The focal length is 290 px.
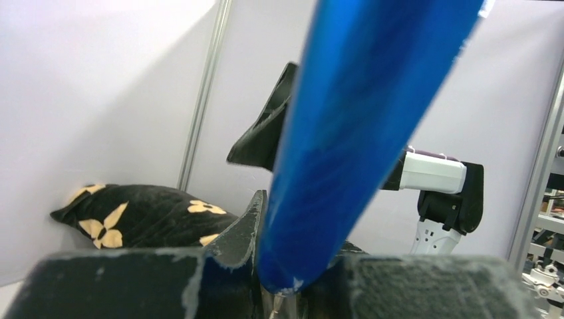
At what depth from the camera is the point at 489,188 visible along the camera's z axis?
2.466ft

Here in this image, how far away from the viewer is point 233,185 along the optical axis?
1000 millimetres

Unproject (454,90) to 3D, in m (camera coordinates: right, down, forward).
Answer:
(0.462, -0.194, 0.784)

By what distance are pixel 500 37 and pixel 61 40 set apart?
1.06m

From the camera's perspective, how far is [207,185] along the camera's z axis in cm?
103.5

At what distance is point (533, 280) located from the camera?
1104 mm

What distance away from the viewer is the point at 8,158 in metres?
0.57

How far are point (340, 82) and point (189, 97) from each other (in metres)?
1.04

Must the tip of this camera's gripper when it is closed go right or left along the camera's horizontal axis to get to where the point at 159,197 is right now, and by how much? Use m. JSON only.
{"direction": "left", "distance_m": 0.323}

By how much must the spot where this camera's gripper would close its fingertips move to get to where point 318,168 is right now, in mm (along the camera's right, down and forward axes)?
(8, -17, -94)

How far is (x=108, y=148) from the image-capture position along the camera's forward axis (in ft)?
2.50

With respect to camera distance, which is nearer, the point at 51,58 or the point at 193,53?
the point at 51,58

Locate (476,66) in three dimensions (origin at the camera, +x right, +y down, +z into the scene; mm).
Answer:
(513, -255, 768)

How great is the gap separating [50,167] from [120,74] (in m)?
0.28

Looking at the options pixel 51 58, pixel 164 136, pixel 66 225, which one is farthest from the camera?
pixel 164 136

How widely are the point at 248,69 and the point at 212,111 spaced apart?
7.88 inches

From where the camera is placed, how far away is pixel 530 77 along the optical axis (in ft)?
2.40

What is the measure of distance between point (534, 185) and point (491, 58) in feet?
1.14

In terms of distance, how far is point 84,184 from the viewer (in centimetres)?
72.3

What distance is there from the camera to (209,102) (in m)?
1.05

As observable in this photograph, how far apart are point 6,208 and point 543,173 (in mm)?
1229

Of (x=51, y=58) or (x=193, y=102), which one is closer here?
(x=51, y=58)

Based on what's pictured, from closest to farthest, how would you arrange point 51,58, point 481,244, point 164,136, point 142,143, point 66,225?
point 51,58
point 66,225
point 481,244
point 142,143
point 164,136

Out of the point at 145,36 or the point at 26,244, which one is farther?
the point at 145,36

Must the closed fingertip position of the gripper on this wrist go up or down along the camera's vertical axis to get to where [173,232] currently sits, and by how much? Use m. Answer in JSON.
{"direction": "down", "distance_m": 0.140}

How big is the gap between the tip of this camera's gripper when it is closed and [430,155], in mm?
388

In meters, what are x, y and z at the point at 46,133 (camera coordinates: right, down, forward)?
(-0.523, -0.058, 0.620)
